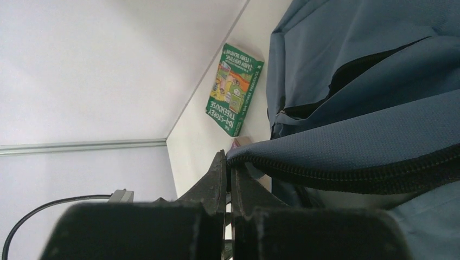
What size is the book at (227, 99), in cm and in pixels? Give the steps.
Real size: about 19.3 cm
Edge pixels: (219, 125), (244, 52)
Size in the image = sqrt((244 - 219)^2 + (125 - 52)^2) = 77 px
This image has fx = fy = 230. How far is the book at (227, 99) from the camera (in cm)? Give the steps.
Depth = focal length * real size / size in the image = 230 * 19.3 / 77 = 57.6 cm
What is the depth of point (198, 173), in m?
0.79
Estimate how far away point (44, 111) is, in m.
0.70
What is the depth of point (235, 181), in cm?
9.8
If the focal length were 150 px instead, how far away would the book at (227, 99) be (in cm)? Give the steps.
Depth = focal length * real size / size in the image = 150 * 19.3 / 77 = 37.6 cm
